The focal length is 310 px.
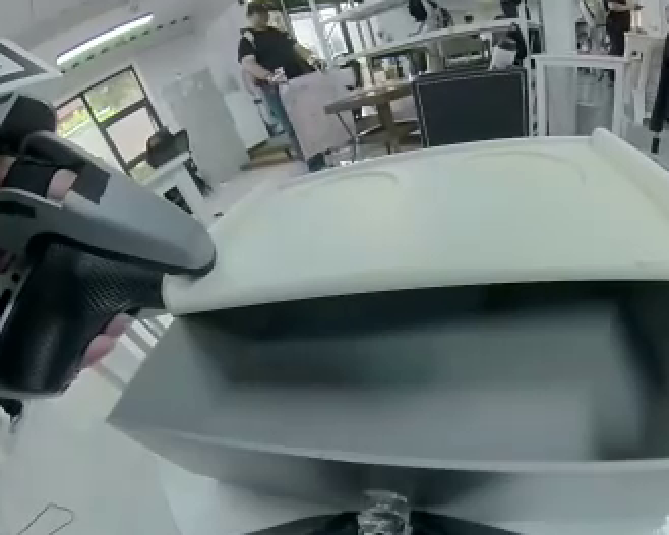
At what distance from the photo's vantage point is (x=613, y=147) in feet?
0.420

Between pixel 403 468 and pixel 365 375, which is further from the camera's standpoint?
pixel 365 375

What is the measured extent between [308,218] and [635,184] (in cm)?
16.3

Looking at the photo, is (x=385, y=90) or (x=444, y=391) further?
(x=385, y=90)

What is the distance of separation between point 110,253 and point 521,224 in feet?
0.558

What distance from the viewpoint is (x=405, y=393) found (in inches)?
5.08

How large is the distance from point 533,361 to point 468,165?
0.112 meters

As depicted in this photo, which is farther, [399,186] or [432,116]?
[432,116]

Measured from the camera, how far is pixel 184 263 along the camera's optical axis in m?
0.147

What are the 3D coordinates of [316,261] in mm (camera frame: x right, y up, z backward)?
(-7, 3, -129)

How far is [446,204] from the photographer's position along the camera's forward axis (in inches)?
5.34

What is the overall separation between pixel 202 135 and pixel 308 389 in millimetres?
5668

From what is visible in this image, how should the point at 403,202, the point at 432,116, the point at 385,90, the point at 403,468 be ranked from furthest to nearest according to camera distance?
the point at 385,90, the point at 432,116, the point at 403,202, the point at 403,468

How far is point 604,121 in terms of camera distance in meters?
2.166

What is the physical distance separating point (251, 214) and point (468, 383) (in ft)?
0.566

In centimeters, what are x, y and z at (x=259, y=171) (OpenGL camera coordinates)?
(-109.2, 140.2, -464.6)

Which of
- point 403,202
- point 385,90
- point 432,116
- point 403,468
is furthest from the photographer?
point 385,90

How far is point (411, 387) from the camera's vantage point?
0.428ft

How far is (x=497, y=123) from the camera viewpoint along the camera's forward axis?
0.220 meters

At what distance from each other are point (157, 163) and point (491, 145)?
3.412 metres

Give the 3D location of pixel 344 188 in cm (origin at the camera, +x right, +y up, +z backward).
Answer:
(0.6, 4.8, -19.3)

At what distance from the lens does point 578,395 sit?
100mm

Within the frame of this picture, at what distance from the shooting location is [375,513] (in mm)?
80
